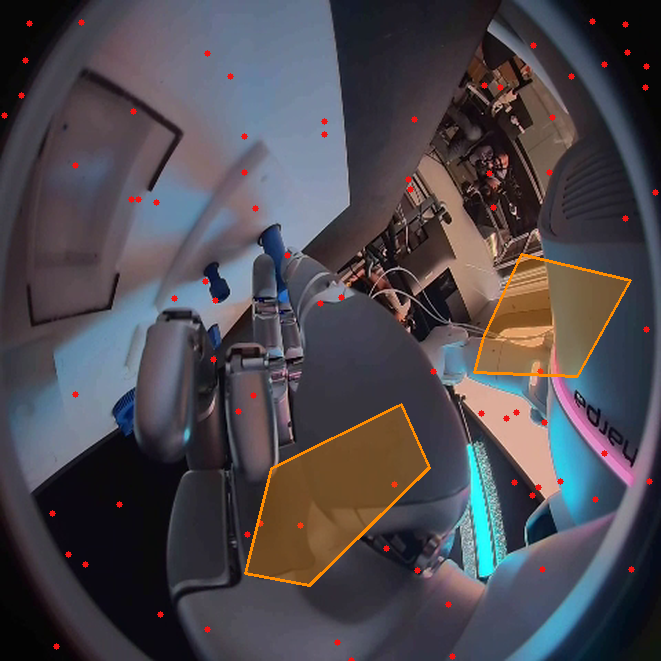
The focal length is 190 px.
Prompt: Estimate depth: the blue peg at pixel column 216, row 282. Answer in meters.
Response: 0.109

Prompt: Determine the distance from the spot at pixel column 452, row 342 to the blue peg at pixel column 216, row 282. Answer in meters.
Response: 0.477

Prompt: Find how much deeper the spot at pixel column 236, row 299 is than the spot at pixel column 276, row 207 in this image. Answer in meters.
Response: 0.073

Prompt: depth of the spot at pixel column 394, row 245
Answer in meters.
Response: 0.697

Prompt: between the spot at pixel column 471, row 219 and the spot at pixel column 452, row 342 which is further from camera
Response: spot at pixel column 471, row 219

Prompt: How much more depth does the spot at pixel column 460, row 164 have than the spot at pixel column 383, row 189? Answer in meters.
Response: 1.652

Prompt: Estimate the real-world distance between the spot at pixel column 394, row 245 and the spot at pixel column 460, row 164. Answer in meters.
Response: 2.732

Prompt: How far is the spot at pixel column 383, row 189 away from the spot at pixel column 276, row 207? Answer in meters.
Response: 0.222

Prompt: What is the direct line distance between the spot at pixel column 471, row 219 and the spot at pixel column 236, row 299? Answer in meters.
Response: 3.424

